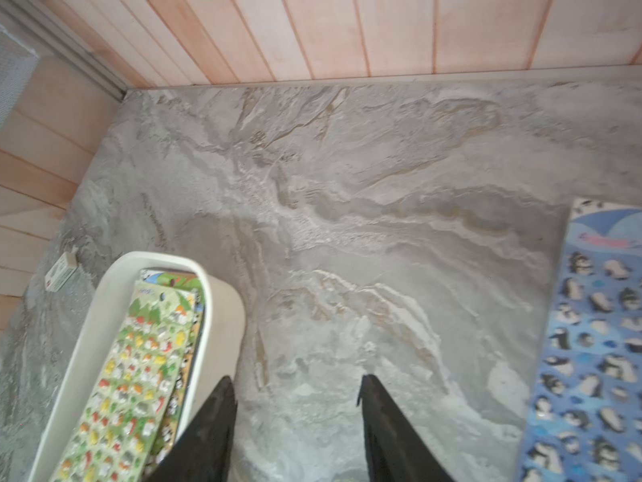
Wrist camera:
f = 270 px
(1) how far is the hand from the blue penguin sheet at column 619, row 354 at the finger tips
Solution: 0.187 meters
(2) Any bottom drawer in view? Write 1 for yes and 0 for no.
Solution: 0
